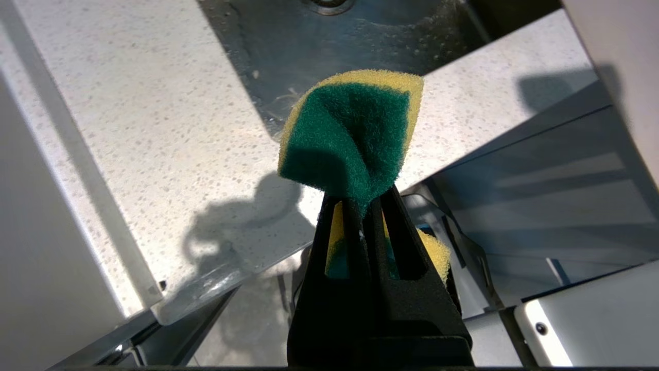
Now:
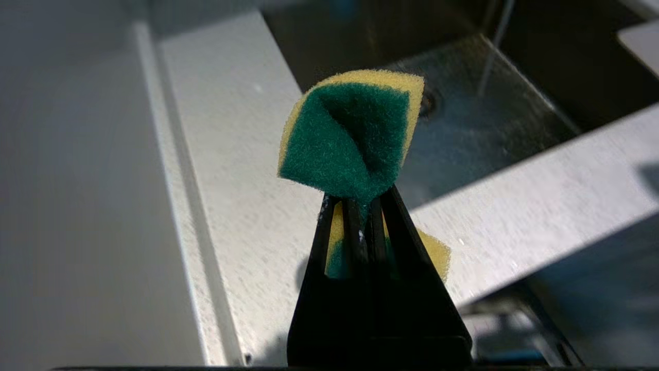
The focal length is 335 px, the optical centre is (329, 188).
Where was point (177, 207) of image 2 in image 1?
[45, 141]
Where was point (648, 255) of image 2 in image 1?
[517, 145]
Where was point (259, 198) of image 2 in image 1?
[149, 120]
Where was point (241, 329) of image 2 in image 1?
[151, 258]
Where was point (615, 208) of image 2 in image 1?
[494, 121]
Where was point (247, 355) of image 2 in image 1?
[161, 282]
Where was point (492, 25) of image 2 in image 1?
out of view
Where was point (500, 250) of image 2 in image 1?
hidden
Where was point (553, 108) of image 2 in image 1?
[462, 1]
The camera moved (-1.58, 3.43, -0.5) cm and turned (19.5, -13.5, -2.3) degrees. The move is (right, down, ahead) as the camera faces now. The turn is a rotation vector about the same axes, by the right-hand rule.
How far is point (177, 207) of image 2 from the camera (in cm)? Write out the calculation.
Same point in image 1: (45, 141)
Lens distortion: small
Corrected for the turn = (45, 141) rotated by (-19.5, 13.5, 2.3) degrees = (159, 247)
Disparity in y = 247 − 207 = 40 px
Pixels from centre = 247 − 188 = 59 px
Depth = (focal length × move down − pixels from centre × move ahead) / disparity = (335 × 3.43 − 59 × (-0.5)) / 40 = (1149.05 − (-29.5)) / 40 = 1178.55 / 40 = 29.5 cm
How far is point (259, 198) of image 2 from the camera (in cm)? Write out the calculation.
Same point in image 1: (149, 120)
Lens distortion: small
Corrected for the turn = (149, 120) rotated by (-19.5, 13.5, 2.3) degrees = (243, 232)
Disparity in y = 232 − 198 = 34 px
Pixels from centre = 232 − 188 = 44 px
Depth = (focal length × move down − pixels from centre × move ahead) / disparity = (335 × 3.43 − 44 × (-0.5)) / 34 = (1149.05 − (-22)) / 34 = 1171.05 / 34 = 34.4 cm
